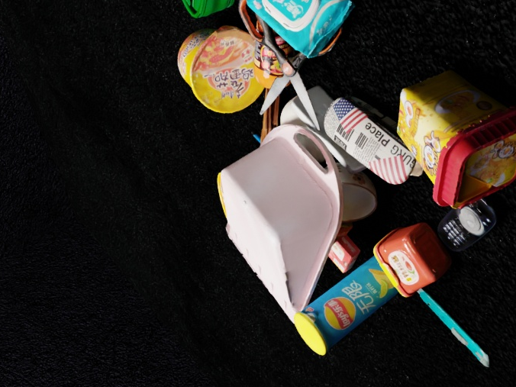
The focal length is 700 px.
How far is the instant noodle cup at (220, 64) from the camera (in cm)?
117.5
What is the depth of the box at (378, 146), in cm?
95.7
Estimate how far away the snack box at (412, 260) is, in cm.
102.4
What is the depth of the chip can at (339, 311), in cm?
106.4
